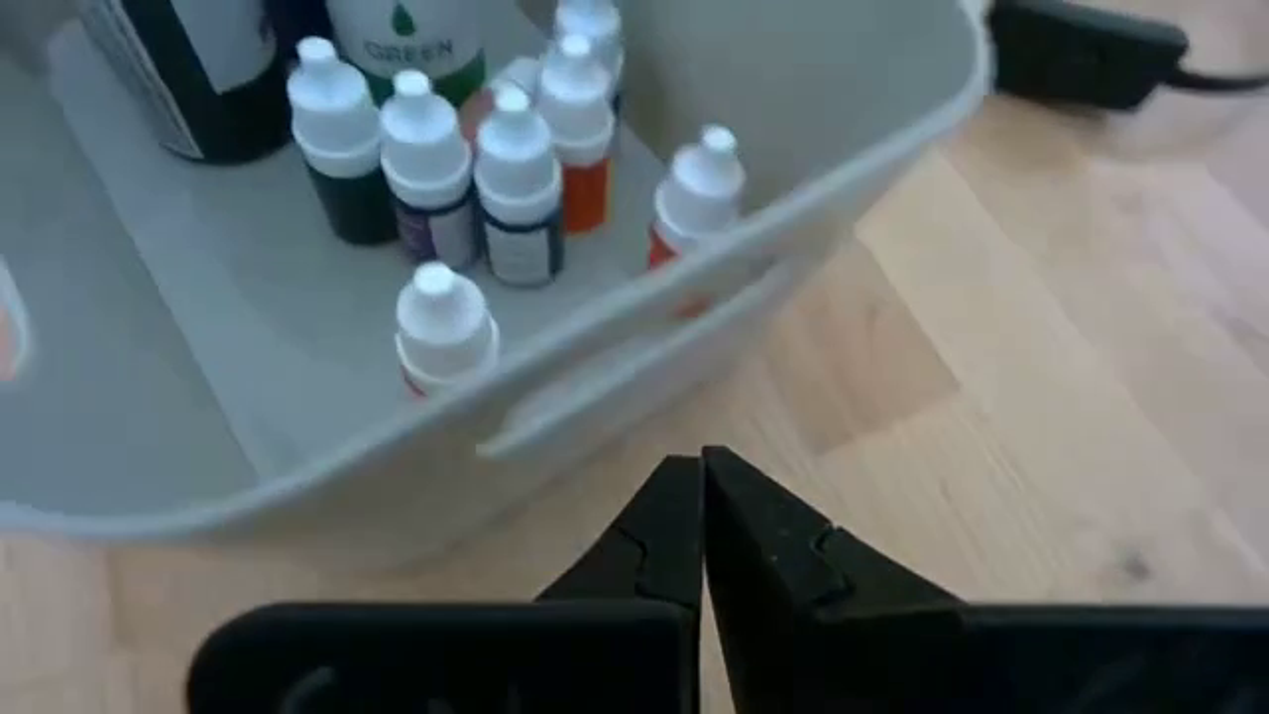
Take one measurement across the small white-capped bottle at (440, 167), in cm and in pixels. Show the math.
Physical size ≈ 1.9 cm
Endpoints: (385, 174), (472, 164)
Size in pixels = √((472 - 385)² + (174 - 164)²) = 88 px
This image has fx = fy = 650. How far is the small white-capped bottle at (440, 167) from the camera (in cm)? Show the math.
Depth = focal length × physical size / size in pixels = 650 × 1.9 / 88 = 14.0 cm
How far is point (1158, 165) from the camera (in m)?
0.226
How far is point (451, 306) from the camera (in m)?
0.113
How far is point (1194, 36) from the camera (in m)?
0.267
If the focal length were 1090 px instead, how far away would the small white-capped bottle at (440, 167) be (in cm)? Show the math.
Depth = focal length × physical size / size in pixels = 1090 × 1.9 / 88 = 23.5 cm
